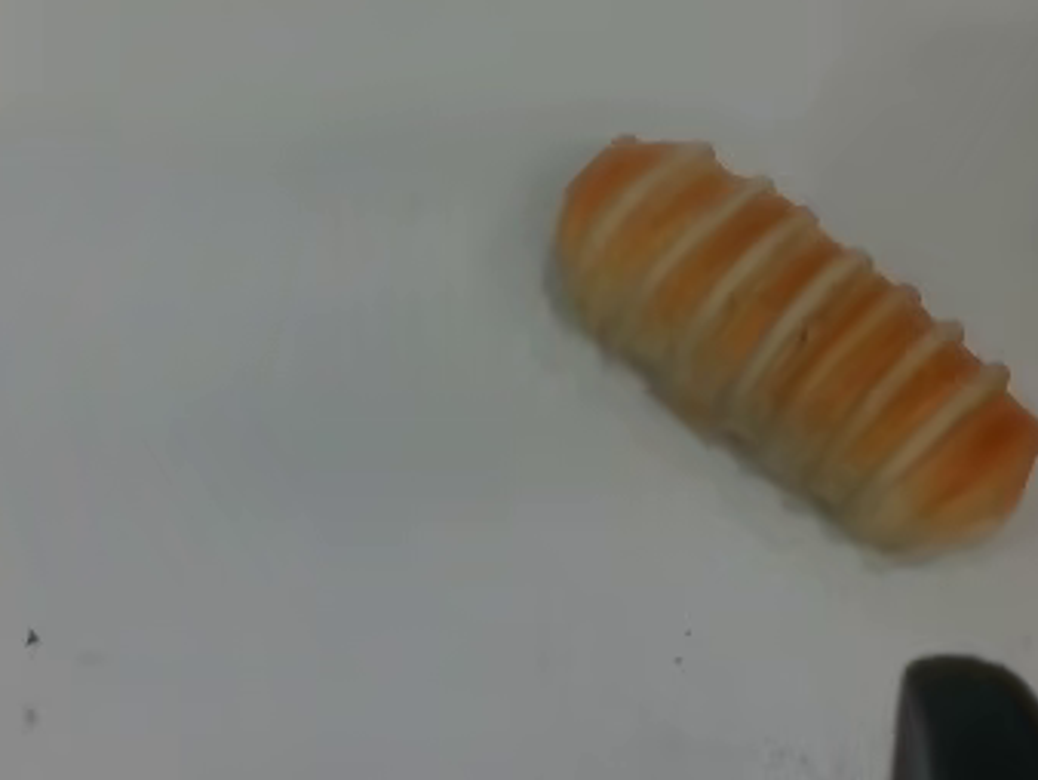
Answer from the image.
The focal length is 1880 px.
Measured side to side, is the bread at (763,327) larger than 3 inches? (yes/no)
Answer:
no
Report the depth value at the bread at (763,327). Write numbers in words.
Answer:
nineteen inches
